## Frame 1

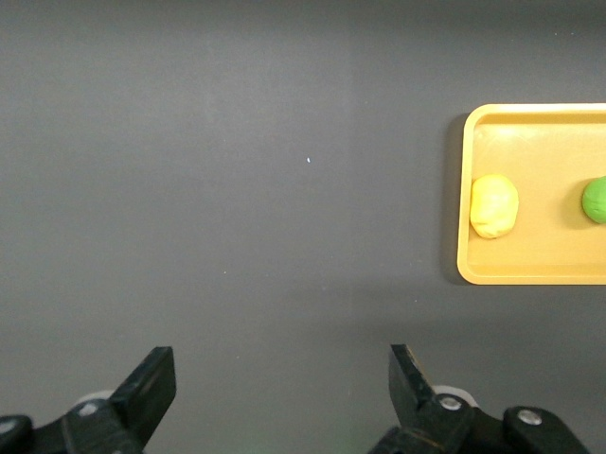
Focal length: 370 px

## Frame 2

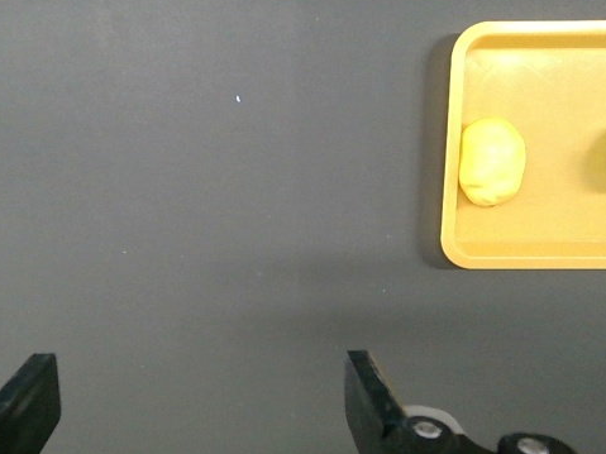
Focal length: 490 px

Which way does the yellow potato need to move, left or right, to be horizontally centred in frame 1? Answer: left
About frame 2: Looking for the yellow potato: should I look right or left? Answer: right
